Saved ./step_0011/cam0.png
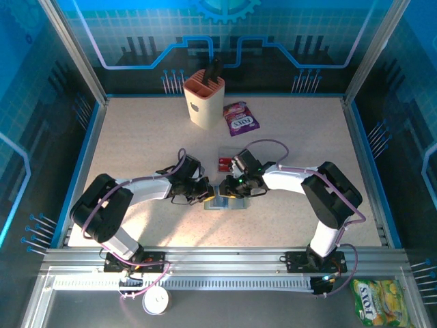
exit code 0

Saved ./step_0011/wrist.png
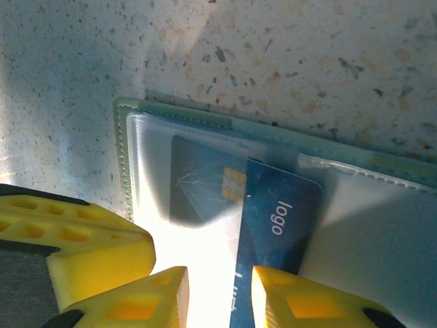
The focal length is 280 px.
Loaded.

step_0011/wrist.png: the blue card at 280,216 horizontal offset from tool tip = right: 1.8 cm
